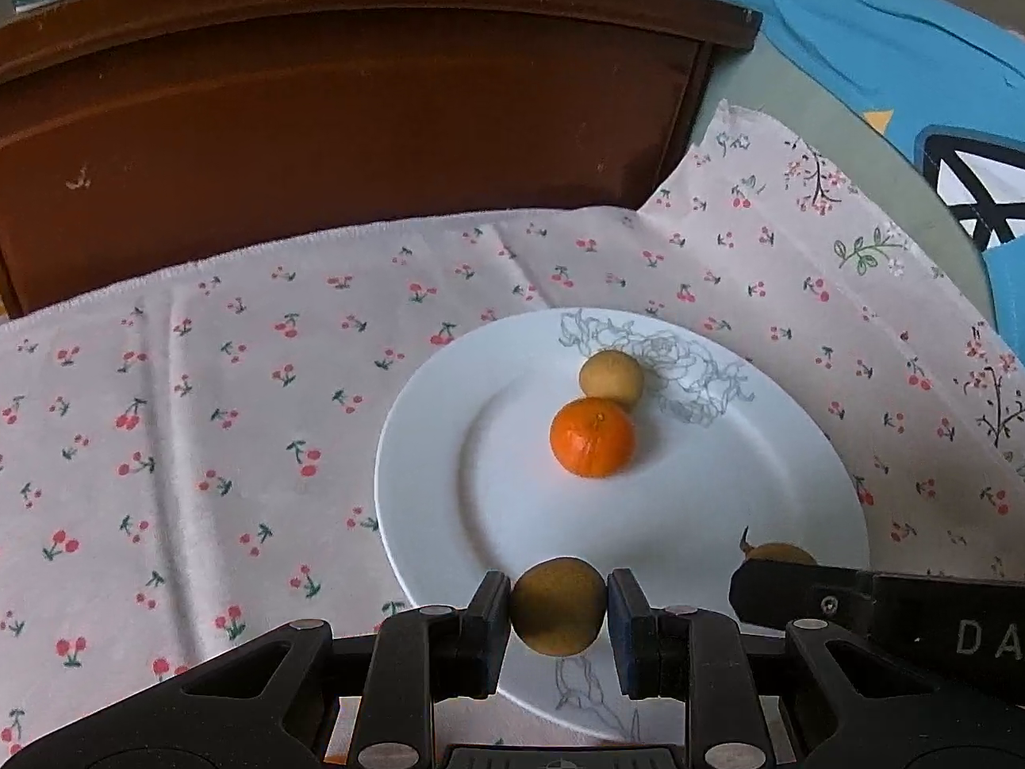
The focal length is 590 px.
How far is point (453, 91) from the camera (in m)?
0.272
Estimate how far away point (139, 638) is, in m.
0.153
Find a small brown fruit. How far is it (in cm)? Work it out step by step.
Pixel: (611, 378)
Endpoints: (581, 366), (643, 387)
Apparent span = √((643 − 581)² + (387 − 366)²) = 65 px
True span ≈ 2.7 cm
Distance from the camera = focal length × true span ÷ apparent span = 590 × 2.7 ÷ 65 = 24.5 cm
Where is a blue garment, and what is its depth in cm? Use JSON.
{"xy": [1000, 132], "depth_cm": 19.5}
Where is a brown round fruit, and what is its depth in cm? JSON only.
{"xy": [559, 617], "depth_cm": 13.9}
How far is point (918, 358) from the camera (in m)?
0.270
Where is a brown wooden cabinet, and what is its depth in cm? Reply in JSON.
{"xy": [325, 109], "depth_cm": 24.6}
